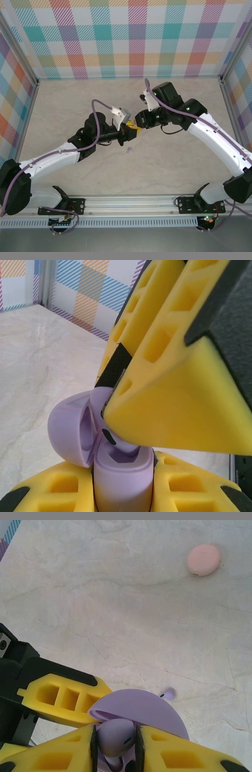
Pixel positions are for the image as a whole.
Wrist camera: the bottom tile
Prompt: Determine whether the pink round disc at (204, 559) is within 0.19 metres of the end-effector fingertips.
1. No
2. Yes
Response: 1.

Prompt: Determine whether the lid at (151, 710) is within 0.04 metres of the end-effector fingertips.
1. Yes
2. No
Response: 1.

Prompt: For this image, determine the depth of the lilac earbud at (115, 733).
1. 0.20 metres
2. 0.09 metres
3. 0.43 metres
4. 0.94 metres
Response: 2.

